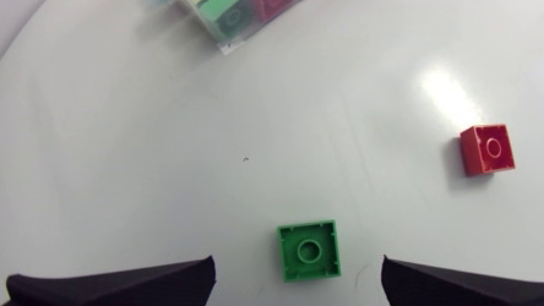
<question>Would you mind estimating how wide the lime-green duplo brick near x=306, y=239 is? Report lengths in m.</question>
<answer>0.032 m</answer>
